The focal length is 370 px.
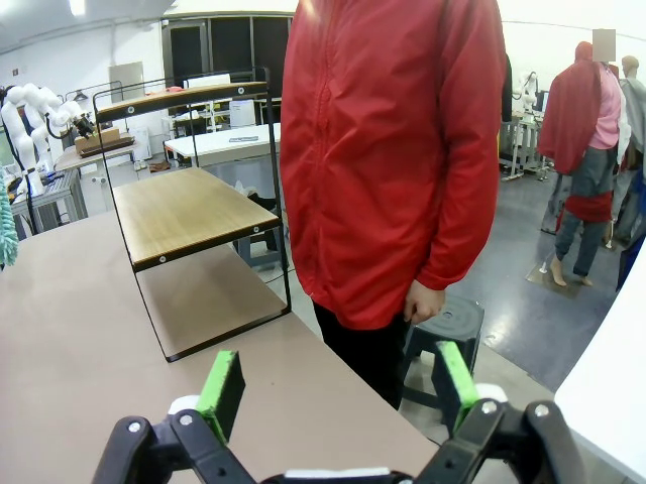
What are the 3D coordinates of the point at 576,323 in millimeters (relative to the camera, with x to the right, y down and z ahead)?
(1450, 405, 1701)

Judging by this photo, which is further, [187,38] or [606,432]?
[187,38]

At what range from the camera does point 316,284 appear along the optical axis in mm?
693

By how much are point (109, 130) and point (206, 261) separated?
2.195 meters

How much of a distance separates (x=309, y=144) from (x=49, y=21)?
5.935 meters

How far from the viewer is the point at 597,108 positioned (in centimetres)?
150.1

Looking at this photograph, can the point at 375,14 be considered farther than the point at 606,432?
Yes

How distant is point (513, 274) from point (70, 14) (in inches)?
251.34

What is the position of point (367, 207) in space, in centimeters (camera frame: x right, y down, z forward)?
(6.7, -6.9, 54.5)

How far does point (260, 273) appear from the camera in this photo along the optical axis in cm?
232.7

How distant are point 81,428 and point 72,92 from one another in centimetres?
625.7

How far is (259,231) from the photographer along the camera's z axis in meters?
0.481

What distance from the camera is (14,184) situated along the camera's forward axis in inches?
77.95

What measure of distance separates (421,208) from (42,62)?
648.3 cm

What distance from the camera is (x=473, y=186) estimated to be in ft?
1.539

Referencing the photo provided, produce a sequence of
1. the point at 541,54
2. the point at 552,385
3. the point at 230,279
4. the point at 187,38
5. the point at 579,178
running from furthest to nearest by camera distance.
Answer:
the point at 187,38 > the point at 541,54 > the point at 579,178 > the point at 552,385 > the point at 230,279

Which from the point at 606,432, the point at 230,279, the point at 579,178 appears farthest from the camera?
the point at 579,178

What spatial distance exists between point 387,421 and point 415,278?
0.270 metres

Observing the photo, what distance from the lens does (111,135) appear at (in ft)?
7.306

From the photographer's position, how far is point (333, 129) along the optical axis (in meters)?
0.531

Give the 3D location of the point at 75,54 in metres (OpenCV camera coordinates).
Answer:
(-4.028, -3.207, 4.260)

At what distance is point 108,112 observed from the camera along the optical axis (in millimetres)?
308

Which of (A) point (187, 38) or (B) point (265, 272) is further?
(A) point (187, 38)
